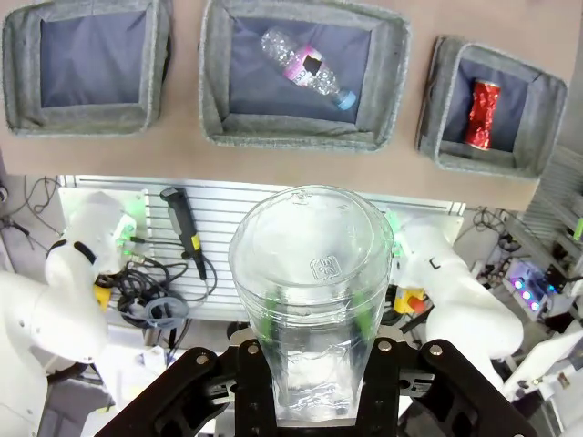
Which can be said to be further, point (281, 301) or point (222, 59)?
point (222, 59)

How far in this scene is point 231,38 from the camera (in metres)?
0.435

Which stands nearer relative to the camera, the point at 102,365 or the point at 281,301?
the point at 281,301

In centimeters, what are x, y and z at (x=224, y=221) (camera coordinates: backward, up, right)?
(-78.2, 0.6, -17.1)

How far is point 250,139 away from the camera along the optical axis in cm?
46.3

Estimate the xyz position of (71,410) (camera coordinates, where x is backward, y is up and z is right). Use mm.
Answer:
(-2075, -1629, -1963)

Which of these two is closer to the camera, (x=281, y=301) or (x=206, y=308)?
(x=281, y=301)

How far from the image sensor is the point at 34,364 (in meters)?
0.363

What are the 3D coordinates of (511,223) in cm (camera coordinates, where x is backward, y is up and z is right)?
(-172.8, 0.4, 132.2)

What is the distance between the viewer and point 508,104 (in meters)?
0.529

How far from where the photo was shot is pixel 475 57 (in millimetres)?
474

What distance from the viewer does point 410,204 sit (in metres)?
0.814

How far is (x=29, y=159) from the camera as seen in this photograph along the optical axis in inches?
19.34

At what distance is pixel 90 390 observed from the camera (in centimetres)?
227.1

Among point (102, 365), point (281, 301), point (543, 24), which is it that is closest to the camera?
point (281, 301)

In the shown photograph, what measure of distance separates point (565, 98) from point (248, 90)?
59.1cm

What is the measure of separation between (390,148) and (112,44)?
0.510 metres

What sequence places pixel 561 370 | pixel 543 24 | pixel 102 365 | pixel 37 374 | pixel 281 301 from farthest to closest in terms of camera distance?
1. pixel 561 370
2. pixel 102 365
3. pixel 543 24
4. pixel 37 374
5. pixel 281 301

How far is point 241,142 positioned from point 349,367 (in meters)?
0.405

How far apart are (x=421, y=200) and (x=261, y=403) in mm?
805

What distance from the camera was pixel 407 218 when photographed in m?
0.822

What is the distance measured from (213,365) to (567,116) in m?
2.308

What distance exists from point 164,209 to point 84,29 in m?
0.445
